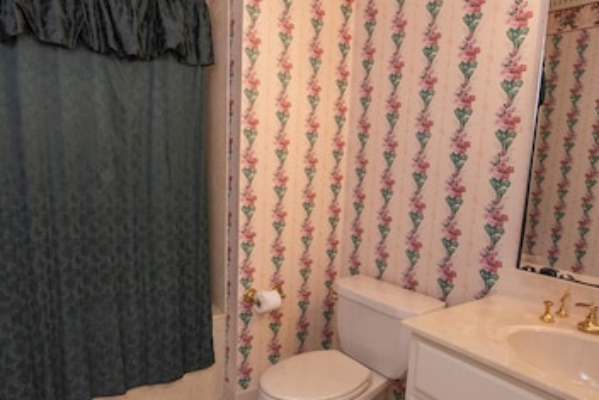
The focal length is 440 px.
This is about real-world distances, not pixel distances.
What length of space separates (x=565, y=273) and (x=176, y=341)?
1569 millimetres

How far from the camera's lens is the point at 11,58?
5.09 ft

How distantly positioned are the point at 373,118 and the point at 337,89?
236 millimetres

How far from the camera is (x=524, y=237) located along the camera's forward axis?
5.32ft

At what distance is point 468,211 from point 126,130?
56.2 inches

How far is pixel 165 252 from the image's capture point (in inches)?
75.9

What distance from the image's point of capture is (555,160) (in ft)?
5.13

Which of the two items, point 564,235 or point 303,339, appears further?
point 303,339

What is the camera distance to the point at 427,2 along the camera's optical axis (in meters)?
1.88

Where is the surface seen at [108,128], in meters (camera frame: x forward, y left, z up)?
(1.75, 0.81, 0.30)

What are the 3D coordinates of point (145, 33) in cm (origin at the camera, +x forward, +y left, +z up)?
(182, 67, 70)

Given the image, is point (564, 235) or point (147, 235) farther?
point (147, 235)

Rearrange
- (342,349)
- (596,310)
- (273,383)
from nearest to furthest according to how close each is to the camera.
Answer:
(596,310) → (273,383) → (342,349)

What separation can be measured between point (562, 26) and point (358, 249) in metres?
1.19

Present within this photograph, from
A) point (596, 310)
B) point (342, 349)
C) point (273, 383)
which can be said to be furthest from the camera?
point (342, 349)

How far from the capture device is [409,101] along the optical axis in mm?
1967

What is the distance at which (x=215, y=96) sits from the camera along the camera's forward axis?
2091mm

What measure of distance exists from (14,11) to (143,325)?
1361 mm

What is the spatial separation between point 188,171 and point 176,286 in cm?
55

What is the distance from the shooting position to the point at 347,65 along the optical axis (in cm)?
222

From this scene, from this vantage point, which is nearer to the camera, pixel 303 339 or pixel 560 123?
pixel 560 123

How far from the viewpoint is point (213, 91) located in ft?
6.89

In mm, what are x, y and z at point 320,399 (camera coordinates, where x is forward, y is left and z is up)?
(1596, -66, -740)
